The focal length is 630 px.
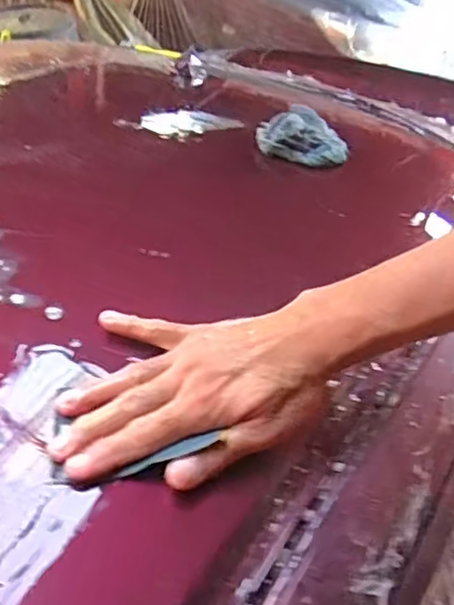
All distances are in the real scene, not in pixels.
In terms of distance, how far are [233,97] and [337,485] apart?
0.767 metres

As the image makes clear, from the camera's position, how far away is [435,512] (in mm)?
477

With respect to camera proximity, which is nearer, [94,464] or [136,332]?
[94,464]

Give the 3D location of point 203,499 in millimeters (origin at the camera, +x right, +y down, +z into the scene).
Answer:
(-15, 129, 420)

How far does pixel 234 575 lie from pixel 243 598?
15 mm

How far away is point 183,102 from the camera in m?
1.007

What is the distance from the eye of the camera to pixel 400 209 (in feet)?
3.578

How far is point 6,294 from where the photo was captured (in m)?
0.524

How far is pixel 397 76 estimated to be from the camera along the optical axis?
177.0cm

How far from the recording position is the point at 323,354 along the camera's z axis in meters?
0.427

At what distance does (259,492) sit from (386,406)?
130mm

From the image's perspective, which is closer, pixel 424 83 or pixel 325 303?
pixel 325 303

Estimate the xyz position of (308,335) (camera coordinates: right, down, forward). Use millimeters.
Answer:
(56, 22, 433)

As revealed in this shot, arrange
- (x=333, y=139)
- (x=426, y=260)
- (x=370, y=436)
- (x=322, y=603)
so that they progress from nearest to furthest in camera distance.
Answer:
1. (x=322, y=603)
2. (x=426, y=260)
3. (x=370, y=436)
4. (x=333, y=139)

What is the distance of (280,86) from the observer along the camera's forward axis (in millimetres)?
1066

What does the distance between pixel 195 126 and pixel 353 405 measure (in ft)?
2.974

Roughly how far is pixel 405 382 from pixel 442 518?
4.16 inches

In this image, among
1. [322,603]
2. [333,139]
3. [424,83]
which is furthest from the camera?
[424,83]

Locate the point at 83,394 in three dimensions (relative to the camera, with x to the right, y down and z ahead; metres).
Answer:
(-0.099, 0.062, 0.437)

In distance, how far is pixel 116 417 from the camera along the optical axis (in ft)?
1.388

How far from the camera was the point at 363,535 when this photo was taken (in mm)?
414

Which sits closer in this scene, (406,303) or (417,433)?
(406,303)

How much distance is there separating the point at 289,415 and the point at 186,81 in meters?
0.694
